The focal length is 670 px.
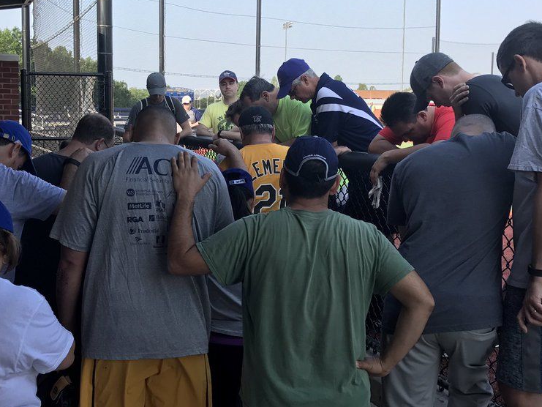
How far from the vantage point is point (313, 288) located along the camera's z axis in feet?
7.93

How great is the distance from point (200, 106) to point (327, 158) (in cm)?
2331

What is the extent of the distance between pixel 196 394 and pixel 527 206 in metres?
1.55

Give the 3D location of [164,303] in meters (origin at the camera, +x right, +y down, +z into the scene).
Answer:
(-0.44, 0.41, 2.74)

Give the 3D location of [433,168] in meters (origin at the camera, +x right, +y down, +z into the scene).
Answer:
(0.68, -0.15, 2.85)

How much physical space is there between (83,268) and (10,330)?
2.33ft

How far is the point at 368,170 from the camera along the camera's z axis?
406cm

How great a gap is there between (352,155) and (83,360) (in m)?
2.06

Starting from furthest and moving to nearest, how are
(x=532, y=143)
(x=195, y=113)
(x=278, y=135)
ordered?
(x=195, y=113)
(x=278, y=135)
(x=532, y=143)

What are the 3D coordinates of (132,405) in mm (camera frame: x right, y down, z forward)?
(-581, 844, 2784)

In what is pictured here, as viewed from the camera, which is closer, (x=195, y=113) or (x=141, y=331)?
(x=141, y=331)

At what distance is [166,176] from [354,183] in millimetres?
2155

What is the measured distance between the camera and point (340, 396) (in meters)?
2.44

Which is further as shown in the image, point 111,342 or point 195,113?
point 195,113

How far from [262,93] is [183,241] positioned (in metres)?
2.91

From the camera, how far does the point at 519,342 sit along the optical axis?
2.69m

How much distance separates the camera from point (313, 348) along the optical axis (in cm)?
244

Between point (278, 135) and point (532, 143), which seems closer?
point (532, 143)

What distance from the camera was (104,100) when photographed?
8178 mm

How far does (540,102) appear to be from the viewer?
2.54 metres

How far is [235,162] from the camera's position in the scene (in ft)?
11.5

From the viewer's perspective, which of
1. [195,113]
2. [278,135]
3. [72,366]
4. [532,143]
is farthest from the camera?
[195,113]

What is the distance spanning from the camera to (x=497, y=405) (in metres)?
3.55
